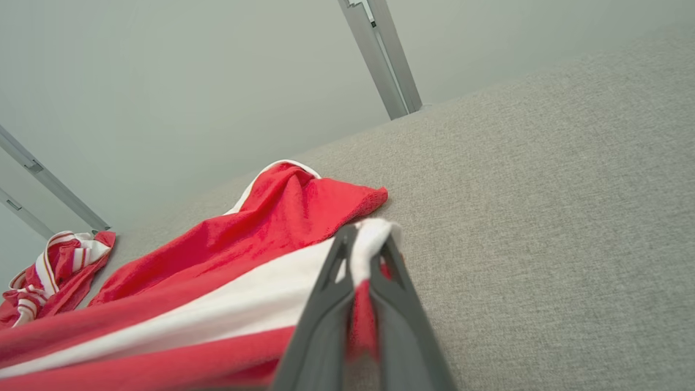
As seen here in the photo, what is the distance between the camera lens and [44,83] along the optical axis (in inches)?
33.73

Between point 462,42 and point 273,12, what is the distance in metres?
0.36

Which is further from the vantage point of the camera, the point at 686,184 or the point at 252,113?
the point at 252,113

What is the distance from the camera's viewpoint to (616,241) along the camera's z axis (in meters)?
0.20

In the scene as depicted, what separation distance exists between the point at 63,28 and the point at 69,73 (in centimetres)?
10.7

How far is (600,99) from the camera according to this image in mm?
306

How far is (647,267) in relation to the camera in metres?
0.18

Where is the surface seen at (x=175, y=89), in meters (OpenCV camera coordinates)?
(-0.387, -0.238, 0.819)

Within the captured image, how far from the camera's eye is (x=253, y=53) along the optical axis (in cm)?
73.9

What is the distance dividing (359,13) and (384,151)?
1.286 ft

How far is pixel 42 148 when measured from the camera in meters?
0.99

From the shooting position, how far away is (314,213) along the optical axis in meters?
0.31

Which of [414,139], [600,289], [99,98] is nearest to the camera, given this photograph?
[600,289]

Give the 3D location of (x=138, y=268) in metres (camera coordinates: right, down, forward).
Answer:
(-0.193, 0.067, 0.330)

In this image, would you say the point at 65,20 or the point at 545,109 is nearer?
the point at 545,109

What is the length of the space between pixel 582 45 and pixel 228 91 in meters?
0.69

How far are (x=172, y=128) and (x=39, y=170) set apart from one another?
1.658ft

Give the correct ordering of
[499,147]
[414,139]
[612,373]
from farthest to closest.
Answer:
[414,139] > [499,147] > [612,373]

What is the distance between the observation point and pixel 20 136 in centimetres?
97.3

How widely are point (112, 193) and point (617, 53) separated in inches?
47.64

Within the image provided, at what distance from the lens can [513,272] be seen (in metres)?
0.21

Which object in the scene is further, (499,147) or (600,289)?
(499,147)

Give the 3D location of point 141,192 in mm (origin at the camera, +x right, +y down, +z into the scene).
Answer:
(-595, -7, 1043)
